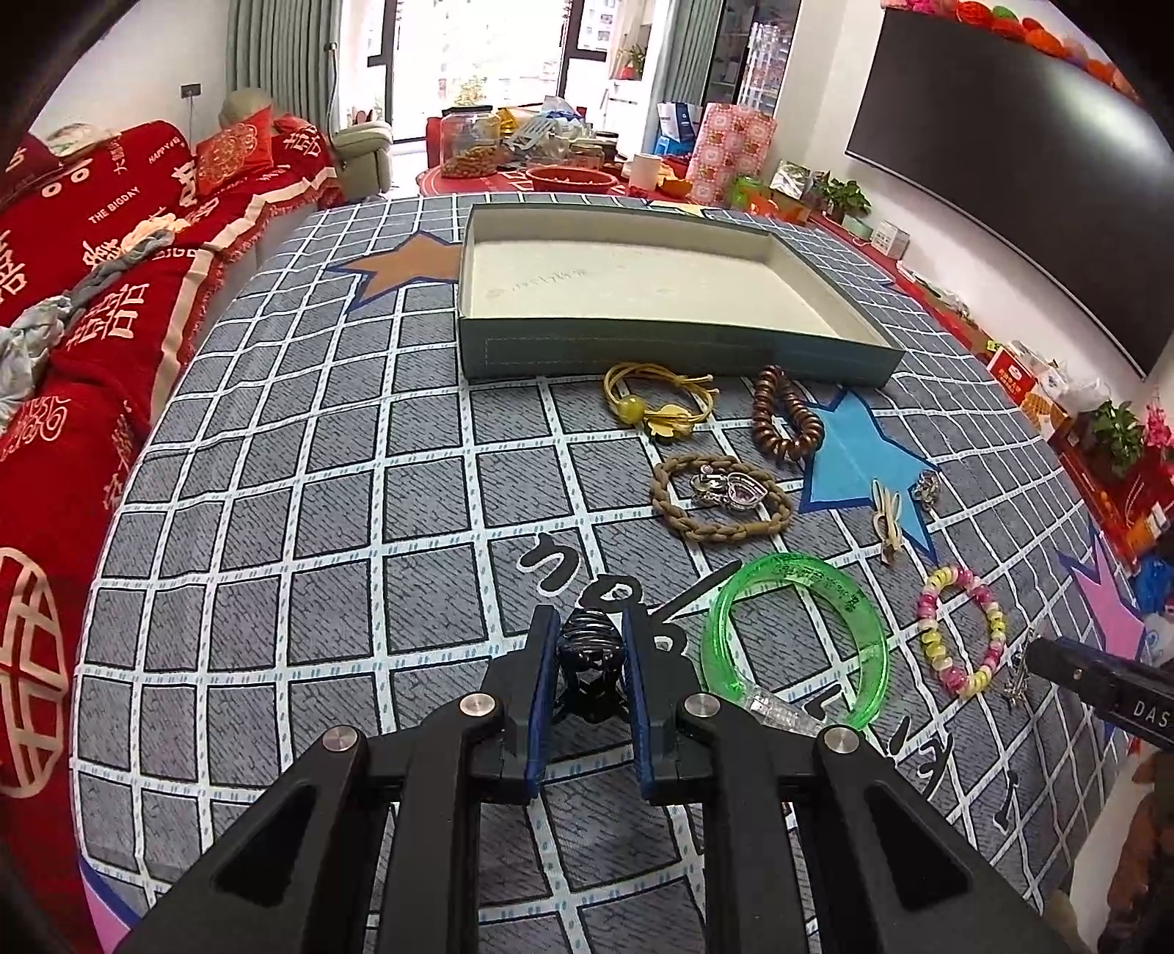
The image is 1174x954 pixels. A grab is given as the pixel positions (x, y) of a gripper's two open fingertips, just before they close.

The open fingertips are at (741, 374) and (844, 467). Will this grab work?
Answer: No

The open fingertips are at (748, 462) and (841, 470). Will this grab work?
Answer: No

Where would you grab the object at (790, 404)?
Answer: [[728, 401], [831, 437]]

